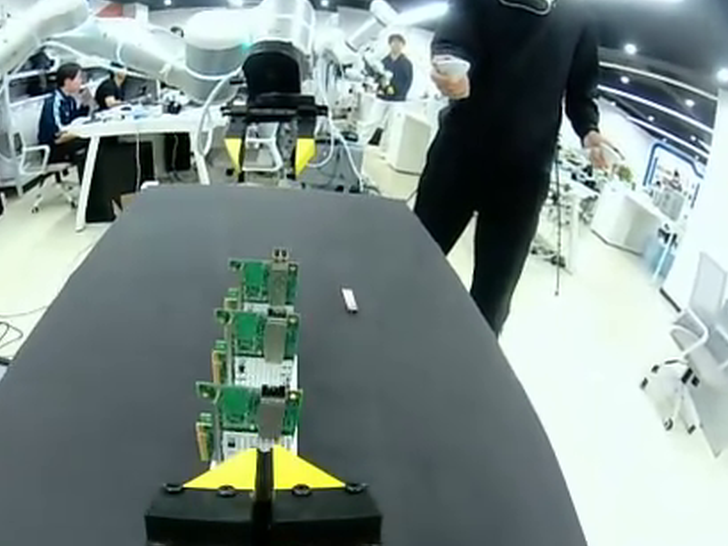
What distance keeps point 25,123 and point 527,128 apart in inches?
155.40

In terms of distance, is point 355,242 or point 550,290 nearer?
point 355,242

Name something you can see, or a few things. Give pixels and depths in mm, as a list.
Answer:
- boards (248,408): 211 mm

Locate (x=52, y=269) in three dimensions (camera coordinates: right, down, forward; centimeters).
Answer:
(-180.5, -7.6, 166.5)

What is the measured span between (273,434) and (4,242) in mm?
2982

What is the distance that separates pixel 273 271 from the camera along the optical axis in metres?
0.328

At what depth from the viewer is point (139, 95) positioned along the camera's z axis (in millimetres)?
2333

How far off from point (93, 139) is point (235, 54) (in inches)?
85.62

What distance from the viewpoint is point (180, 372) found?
377 mm

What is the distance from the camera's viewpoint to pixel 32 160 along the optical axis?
236.6cm

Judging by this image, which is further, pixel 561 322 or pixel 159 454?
pixel 561 322

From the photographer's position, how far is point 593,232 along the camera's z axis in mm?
4244

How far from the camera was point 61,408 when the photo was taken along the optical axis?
28.7 centimetres

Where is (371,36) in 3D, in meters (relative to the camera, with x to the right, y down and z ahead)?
(0.131, -1.500, 2.057)

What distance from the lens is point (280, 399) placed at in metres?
0.200

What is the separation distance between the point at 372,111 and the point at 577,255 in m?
3.368

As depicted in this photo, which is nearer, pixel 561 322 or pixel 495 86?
pixel 495 86

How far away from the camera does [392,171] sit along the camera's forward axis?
13.821ft
